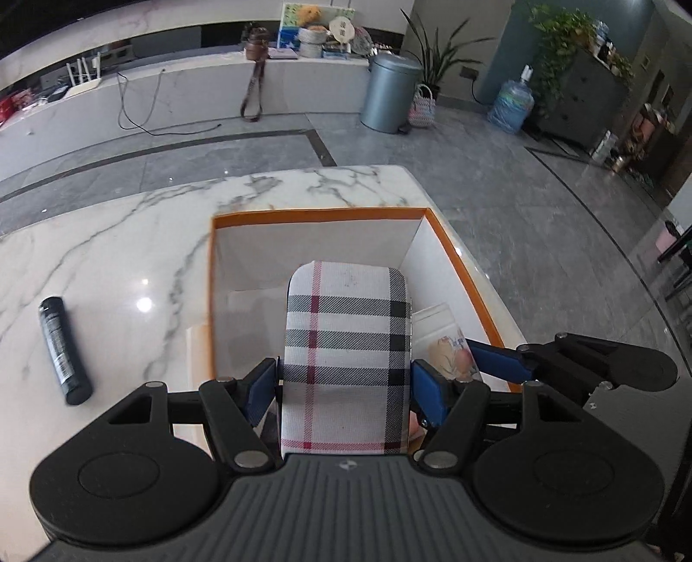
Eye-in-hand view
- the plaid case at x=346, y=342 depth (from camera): 0.14 metres
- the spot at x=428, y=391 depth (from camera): 0.11 metres
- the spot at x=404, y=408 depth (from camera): 0.13 metres
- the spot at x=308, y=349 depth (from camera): 0.13 metres
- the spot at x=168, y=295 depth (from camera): 0.33 metres
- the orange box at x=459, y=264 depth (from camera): 0.27 metres
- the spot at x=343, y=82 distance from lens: 1.41 metres
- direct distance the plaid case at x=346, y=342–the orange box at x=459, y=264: 0.18 metres
